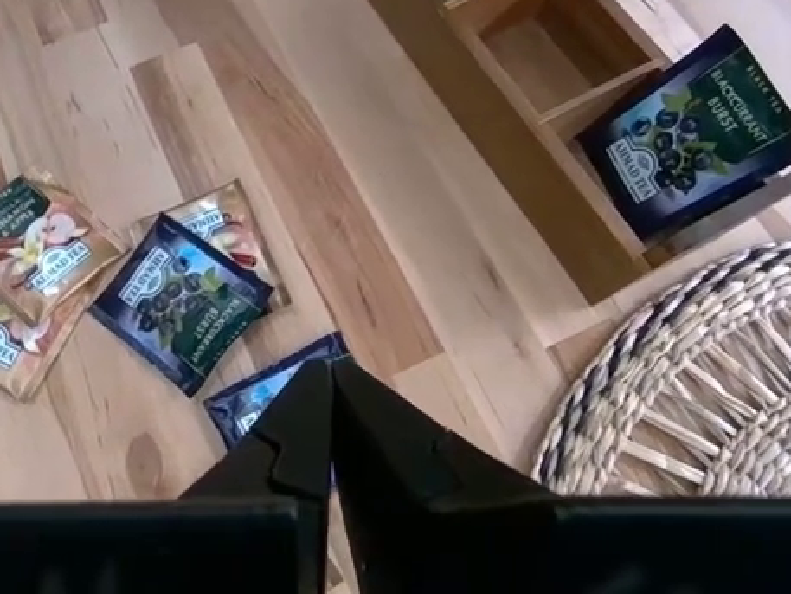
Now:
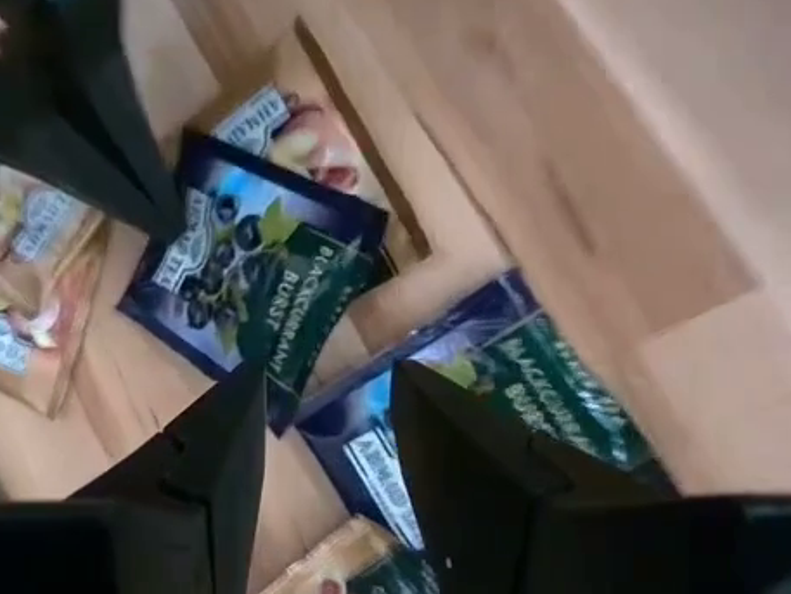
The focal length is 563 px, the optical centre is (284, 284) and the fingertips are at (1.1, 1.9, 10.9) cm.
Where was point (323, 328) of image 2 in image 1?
[227, 341]
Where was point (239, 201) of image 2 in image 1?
[190, 263]
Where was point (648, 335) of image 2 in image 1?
[397, 370]
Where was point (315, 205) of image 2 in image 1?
[233, 273]
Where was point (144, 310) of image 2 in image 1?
[108, 316]
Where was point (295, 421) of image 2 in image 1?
[201, 395]
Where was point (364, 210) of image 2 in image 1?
[259, 282]
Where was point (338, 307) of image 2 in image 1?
[237, 331]
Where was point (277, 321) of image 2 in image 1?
[200, 334]
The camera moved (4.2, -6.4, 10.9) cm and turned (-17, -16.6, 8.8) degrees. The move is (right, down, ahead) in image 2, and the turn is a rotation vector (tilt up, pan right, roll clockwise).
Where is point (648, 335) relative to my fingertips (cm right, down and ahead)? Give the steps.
Match in image 1: (397, 370)
Lens distortion: small
Without the rotation = (397, 370) rotated by (17, 16.6, -8.8) degrees = (584, 167)
Disparity in y = 167 - 335 = -168 px
Pixels from centre = 167 - 284 = -117 px
Depth = (focal length * move down - pixels from centre * move ahead) / disparity = (563 * (-6.4) - (-117) * 10.9) / (-168) = (-3603.2 - (-1275.3)) / (-168) = -2327.9 / (-168) = 13.9 cm
Right of the camera = (x - centre x) * depth / focal length = (648 - 284) * 13.9 / 563 = 9.0 cm
Down from the camera = (y - centre y) * depth / focal length = (335 - 284) * 13.9 / 563 = 1.3 cm
Offset = (right, down, depth) - fingertips = (9.0, 1.3, 13.9) - (1.1, 1.9, 10.9) = (7.9, -0.6, 3.0) cm
If I closed now, would that point be between the fingertips? no
